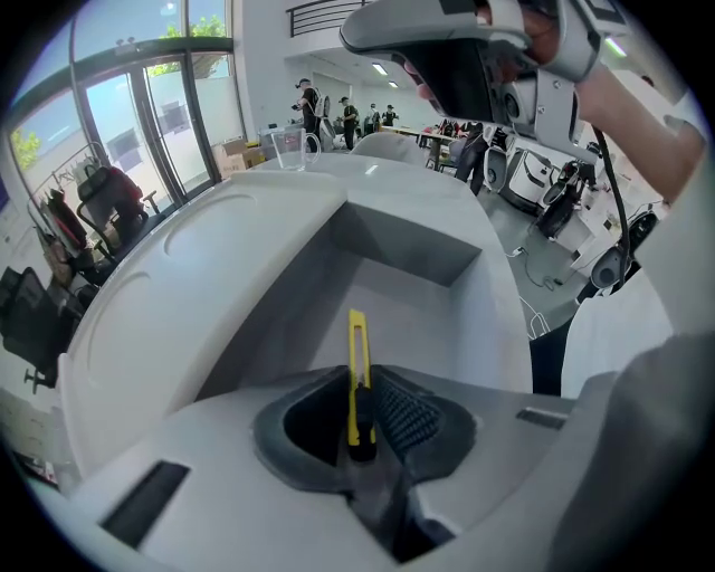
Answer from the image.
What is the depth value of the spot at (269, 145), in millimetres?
2342 mm
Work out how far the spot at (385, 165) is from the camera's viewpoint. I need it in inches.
16.2 in
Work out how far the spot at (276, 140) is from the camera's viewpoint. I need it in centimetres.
29.4 cm
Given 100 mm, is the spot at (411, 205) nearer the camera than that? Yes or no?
No
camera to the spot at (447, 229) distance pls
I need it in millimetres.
229 mm
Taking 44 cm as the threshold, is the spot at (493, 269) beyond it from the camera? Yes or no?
No
